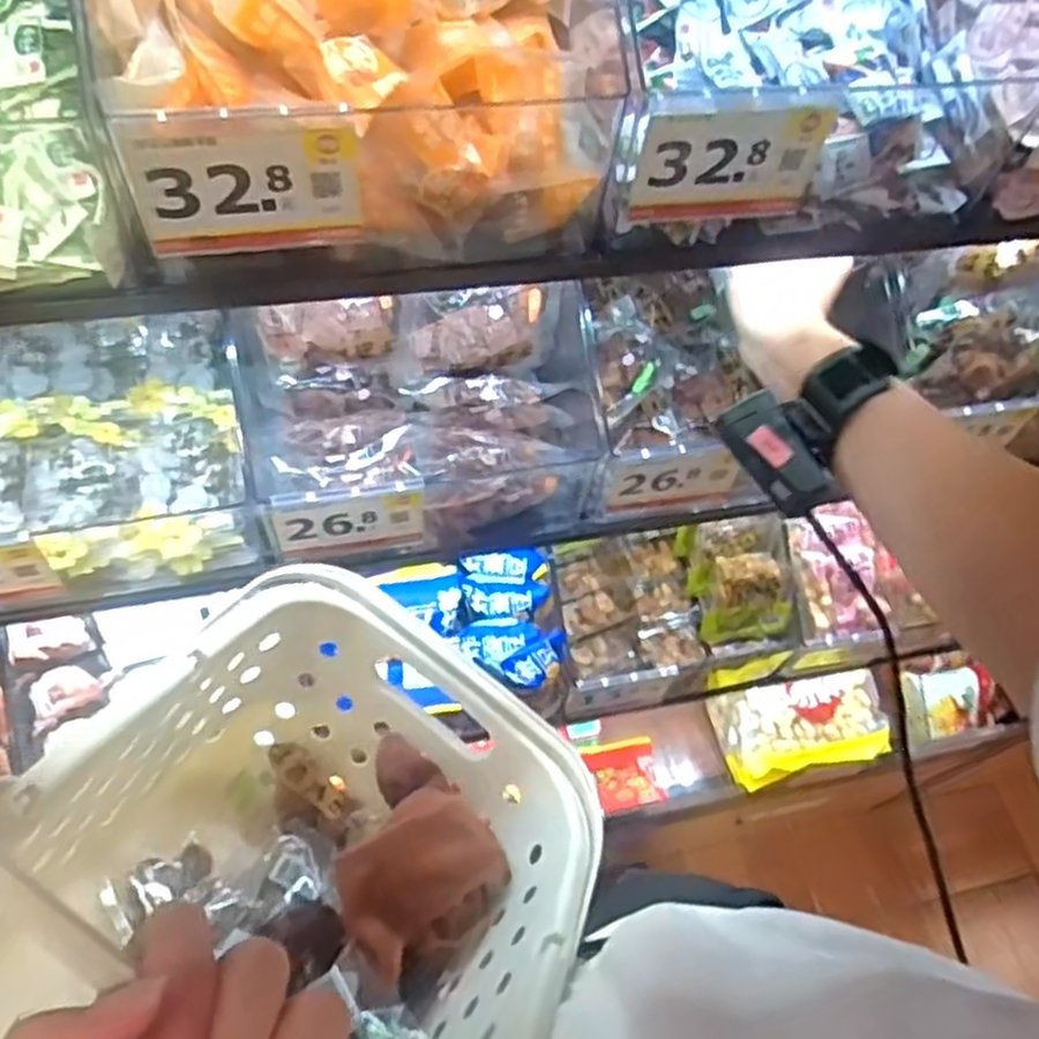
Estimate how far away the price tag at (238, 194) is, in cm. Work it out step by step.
Opposite edges: (127, 184), (358, 170)
True size: about 9.7 cm
Size in the image = sqrt((358 - 127)^2 + (184 - 170)^2) = 231 px
Focal length: about 870 px
Distance from the camera = focal length * true size / size in the image = 870 * 9.7 / 231 = 36.5 cm
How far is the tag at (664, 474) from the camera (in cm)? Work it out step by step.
Opposite edges: (606, 484), (739, 470)
True size: about 8.8 cm
Size in the image = sqrt((739 - 606)^2 + (484 - 470)^2) = 134 px
Distance from the camera = focal length * true size / size in the image = 870 * 8.8 / 134 = 57.1 cm
